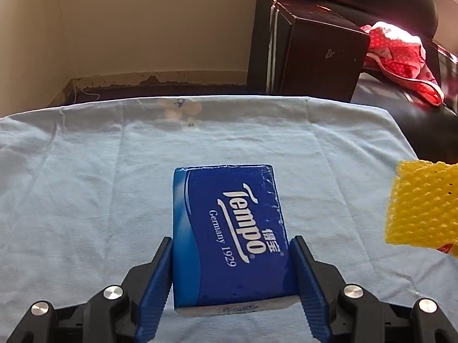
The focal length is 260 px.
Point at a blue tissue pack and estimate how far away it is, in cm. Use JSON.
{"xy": [233, 265], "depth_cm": 10.4}
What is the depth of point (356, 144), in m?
0.28
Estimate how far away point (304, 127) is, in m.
0.29
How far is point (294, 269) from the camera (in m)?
0.11
